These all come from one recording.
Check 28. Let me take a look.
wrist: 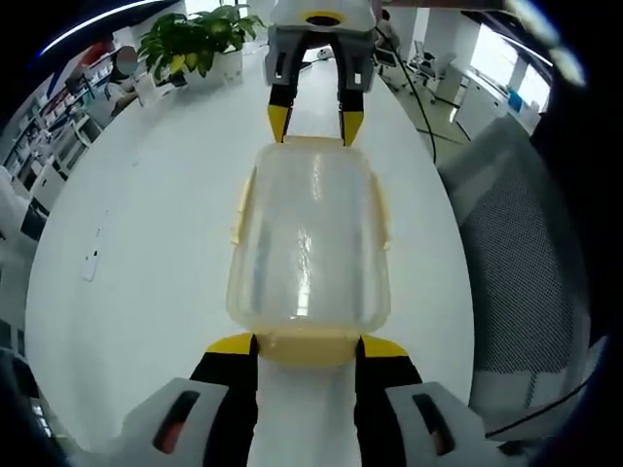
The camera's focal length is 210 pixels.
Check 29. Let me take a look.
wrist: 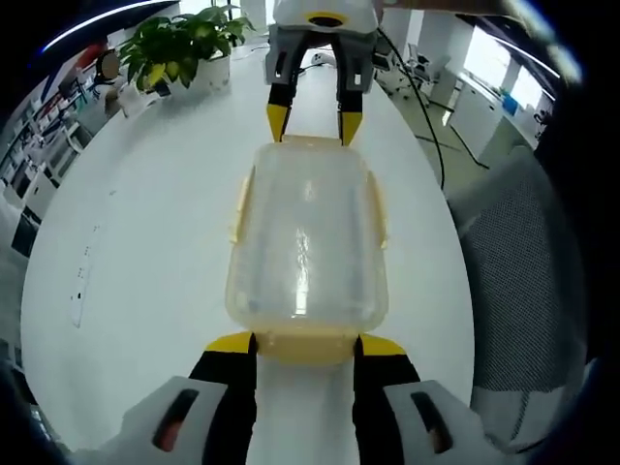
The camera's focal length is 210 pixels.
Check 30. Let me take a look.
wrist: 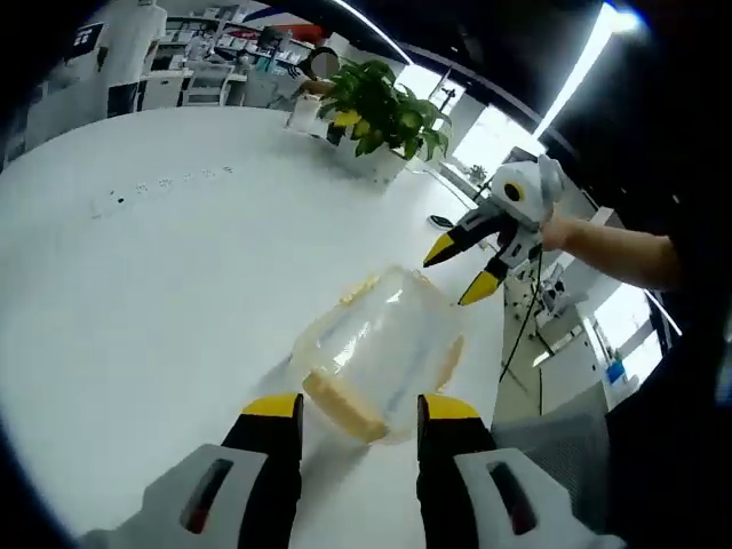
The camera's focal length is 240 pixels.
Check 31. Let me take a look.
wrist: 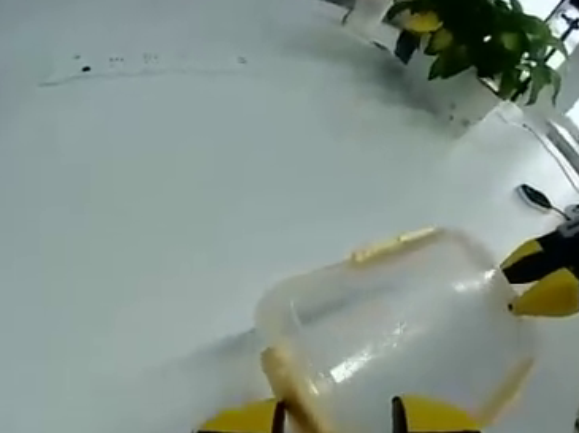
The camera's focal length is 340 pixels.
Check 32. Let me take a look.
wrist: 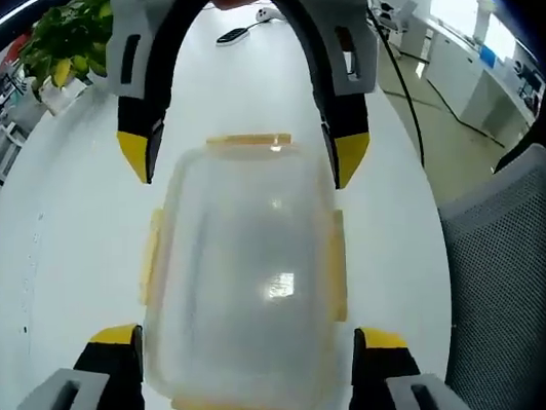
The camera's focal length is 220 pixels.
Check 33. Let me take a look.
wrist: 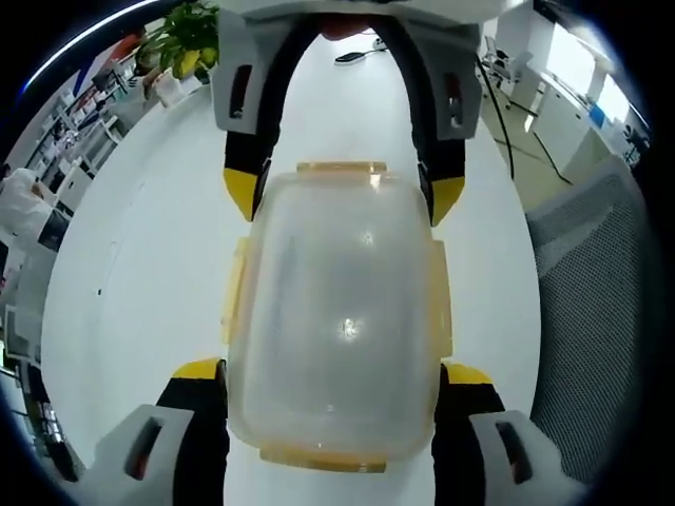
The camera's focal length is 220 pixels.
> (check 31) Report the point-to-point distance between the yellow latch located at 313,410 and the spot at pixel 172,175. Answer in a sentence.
The yellow latch located at 313,410 and the spot at pixel 172,175 sit about 21 cm from each other.
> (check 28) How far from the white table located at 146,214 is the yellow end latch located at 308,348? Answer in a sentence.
The direct distance between the yellow end latch located at 308,348 and the white table located at 146,214 works out to 31 cm.
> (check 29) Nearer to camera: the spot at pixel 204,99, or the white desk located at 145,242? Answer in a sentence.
Between the spot at pixel 204,99 and the white desk located at 145,242, the one more in the foreground is the white desk located at 145,242.
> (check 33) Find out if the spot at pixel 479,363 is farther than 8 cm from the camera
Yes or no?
yes
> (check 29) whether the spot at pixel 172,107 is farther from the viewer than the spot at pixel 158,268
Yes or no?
yes
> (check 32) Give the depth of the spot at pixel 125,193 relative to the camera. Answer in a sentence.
The camera depth at the spot at pixel 125,193 is 22 cm.
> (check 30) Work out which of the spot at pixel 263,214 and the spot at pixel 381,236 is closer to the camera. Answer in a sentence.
Between the spot at pixel 263,214 and the spot at pixel 381,236, the lens is nearest to the spot at pixel 263,214.
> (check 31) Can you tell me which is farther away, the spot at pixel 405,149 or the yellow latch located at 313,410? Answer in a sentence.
Comparing the yellow latch located at 313,410 and the spot at pixel 405,149, the more distant object is the spot at pixel 405,149.
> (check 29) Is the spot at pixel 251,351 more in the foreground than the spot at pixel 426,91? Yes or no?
yes
